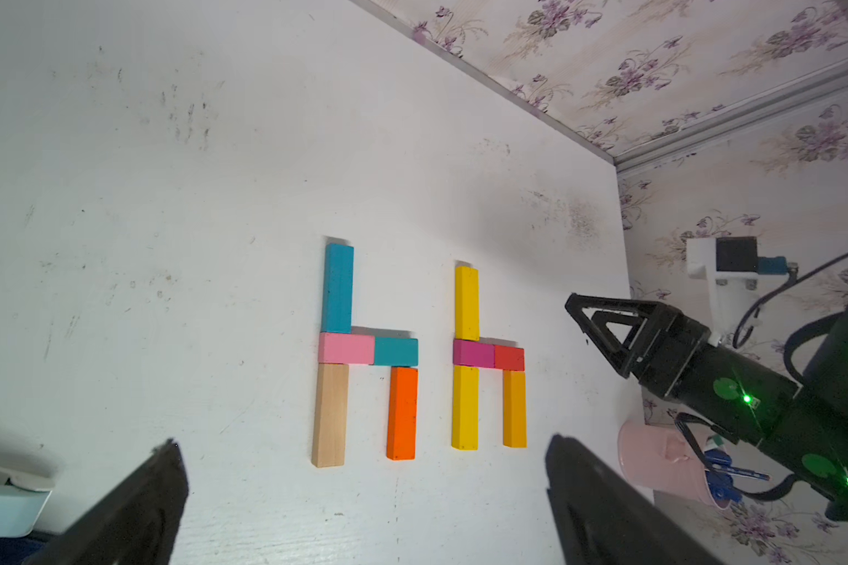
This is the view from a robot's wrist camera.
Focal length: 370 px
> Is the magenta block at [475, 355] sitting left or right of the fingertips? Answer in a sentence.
The magenta block at [475, 355] lies to the gripper's right.
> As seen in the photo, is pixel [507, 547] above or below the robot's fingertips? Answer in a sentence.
In the photo, pixel [507, 547] is below the robot's fingertips.
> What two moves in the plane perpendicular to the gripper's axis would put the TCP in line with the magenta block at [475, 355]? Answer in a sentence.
The sideways and vertical offset from the gripper's axis to the magenta block at [475, 355] is 5 inches to the right and 9 inches down.
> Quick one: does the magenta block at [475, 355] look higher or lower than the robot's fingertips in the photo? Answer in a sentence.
The magenta block at [475, 355] is higher in the photo.
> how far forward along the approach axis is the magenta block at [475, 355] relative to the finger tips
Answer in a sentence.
Along the tool axis, the magenta block at [475, 355] sits beyond the tool tip by 12 inches.
